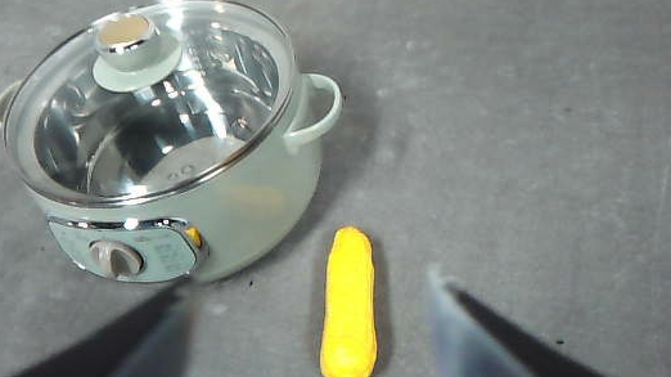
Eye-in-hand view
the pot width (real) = 217 mm
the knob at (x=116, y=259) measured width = 37 mm
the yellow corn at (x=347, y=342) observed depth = 411 mm
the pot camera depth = 583 mm
